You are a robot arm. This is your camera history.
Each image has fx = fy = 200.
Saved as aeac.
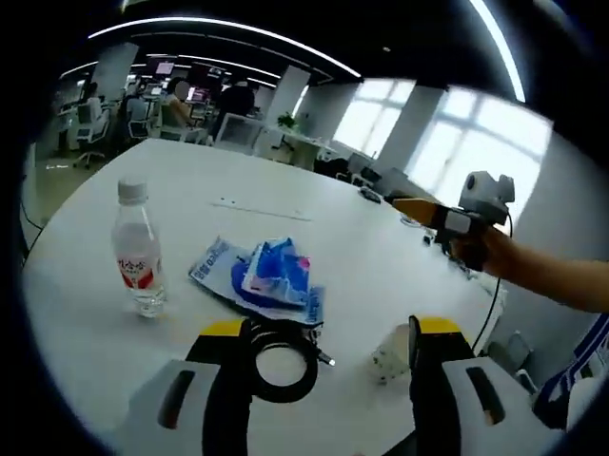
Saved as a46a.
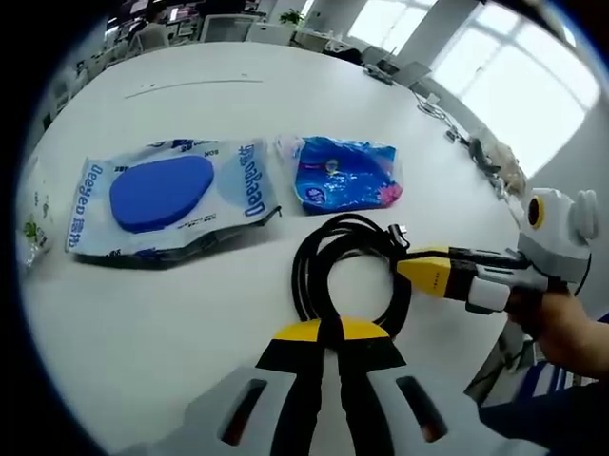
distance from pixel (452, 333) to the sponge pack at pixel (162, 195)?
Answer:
Around 0.315m.
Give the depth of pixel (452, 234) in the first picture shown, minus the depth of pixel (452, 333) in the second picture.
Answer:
0.045m.
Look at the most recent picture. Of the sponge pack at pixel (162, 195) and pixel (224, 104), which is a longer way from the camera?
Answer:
Pixel (224, 104).
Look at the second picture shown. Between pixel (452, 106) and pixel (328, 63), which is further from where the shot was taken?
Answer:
Pixel (452, 106).
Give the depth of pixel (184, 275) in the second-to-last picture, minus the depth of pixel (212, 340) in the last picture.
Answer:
0.153m.
